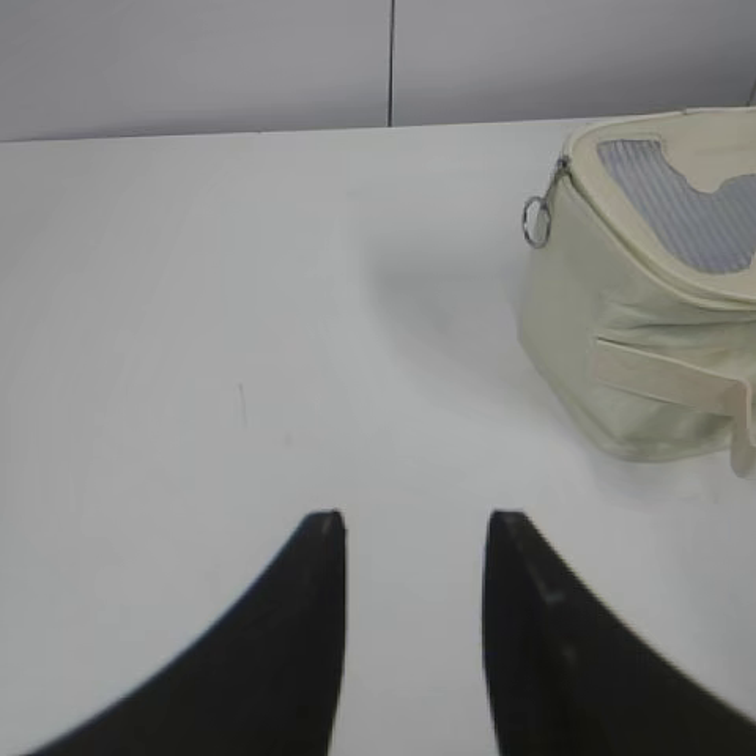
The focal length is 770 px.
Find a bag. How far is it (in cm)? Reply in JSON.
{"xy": [681, 337], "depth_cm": 37.2}
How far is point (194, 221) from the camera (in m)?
0.587
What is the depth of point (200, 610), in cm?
37.0
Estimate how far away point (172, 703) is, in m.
0.069
